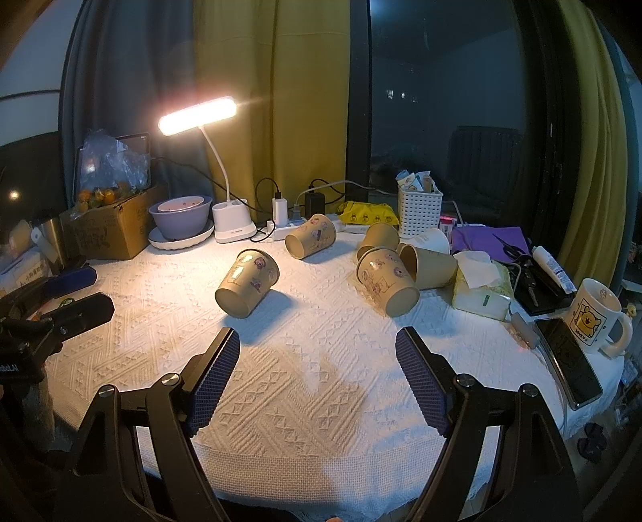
Which side of the frame, right or left, is free of the cardboard box at (114, 231)?
(A) right (B) left
Answer: A
If the two objects were slid sideways until they lined up along the camera's line of sight, which would block the other from view, the desk lamp or the brown paper cup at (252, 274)?
(A) the brown paper cup (B) the desk lamp
Answer: A
